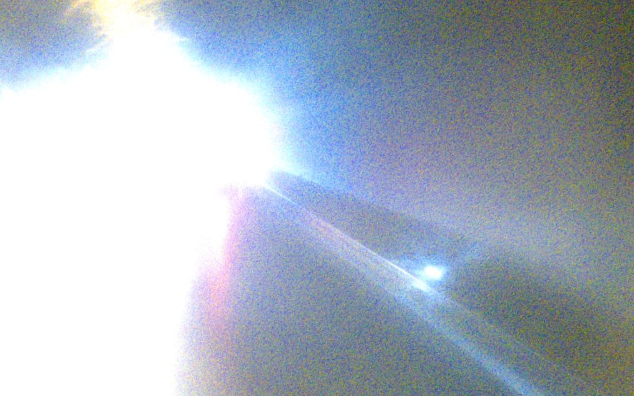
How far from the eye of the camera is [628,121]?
29.5 feet

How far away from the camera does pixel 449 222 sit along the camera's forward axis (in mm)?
14524

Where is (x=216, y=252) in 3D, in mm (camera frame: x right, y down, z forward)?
(-2677, 1393, 27042)

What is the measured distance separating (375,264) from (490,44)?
3.14m

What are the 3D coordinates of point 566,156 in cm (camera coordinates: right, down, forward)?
(242, -40, 1016)

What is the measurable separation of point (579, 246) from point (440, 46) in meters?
6.28

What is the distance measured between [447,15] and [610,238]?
614 cm

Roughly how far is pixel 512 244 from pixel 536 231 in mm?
654

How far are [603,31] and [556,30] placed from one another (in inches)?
60.5

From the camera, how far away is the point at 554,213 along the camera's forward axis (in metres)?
10.8

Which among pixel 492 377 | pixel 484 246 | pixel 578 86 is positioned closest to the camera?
pixel 492 377

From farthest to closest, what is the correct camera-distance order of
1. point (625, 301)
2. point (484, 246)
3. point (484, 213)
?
point (484, 213) > point (484, 246) > point (625, 301)

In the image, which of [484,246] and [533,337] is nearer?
[533,337]

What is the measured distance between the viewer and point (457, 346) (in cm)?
758

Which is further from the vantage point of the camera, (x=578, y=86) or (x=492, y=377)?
(x=578, y=86)

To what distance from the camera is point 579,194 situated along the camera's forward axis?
9823 millimetres

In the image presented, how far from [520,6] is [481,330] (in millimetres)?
4942

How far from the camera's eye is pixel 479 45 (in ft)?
44.4

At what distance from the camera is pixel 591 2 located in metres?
9.87

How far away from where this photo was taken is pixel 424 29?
52.9 feet

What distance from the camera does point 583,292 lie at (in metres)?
8.47

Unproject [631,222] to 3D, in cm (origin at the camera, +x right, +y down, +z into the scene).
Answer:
(266, 19, 895)

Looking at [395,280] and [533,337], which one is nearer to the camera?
[533,337]
